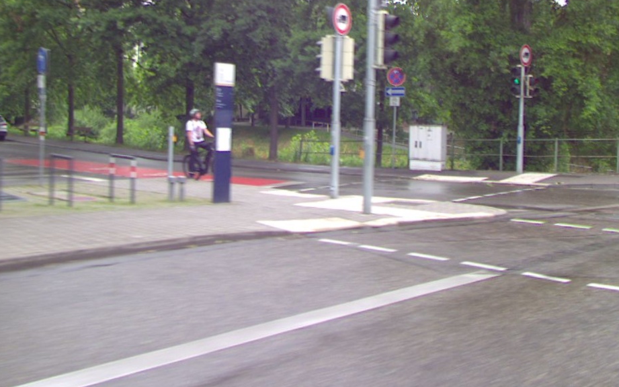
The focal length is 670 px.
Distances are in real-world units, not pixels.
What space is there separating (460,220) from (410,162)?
40.2 ft

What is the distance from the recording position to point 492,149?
70.2ft

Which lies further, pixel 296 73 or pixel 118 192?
pixel 296 73

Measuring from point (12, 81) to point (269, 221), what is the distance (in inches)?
989

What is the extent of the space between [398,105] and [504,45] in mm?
4713

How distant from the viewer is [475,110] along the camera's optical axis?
21.5 meters

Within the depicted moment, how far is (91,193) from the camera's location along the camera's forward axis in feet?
47.6

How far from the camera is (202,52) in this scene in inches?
1025

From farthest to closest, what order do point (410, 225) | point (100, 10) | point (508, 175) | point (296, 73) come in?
point (100, 10), point (296, 73), point (508, 175), point (410, 225)

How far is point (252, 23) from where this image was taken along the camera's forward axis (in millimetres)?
24487

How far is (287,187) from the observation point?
16.6 metres

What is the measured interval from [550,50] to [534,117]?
1.94 metres

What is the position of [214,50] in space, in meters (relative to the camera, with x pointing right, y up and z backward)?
(-3.85, 5.55, -26.39)

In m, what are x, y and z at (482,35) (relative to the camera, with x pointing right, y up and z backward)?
(5.12, 4.53, -19.78)

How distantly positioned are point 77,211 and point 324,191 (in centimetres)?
648

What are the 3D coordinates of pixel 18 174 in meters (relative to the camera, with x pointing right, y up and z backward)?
(-8.19, 0.49, -18.34)

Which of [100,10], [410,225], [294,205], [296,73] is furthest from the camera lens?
[100,10]

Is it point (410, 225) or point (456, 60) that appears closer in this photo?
point (410, 225)

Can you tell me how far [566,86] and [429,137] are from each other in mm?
4383

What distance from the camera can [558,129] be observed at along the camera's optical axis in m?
21.2

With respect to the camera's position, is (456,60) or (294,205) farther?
(456,60)

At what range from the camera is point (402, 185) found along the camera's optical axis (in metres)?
16.5

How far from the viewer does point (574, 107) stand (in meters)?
20.1
